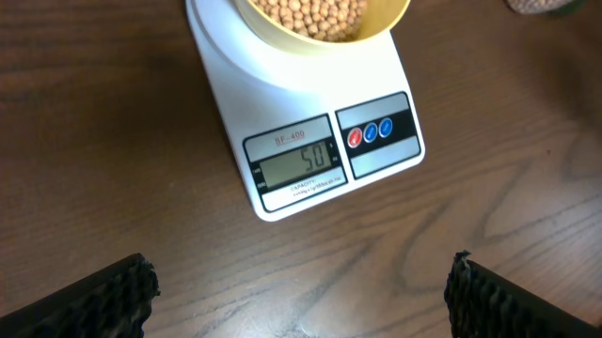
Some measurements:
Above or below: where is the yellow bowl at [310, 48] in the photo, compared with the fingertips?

Above.

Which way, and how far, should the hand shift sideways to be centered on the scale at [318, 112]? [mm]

11 mm to the right.

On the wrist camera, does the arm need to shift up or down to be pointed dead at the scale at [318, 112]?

Up.

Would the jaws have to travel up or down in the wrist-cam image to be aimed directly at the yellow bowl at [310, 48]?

Up.

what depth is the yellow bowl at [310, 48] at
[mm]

174 mm.

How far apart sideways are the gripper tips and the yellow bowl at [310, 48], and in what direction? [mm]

5 mm to the right.

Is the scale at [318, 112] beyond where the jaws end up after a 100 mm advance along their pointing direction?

Yep.

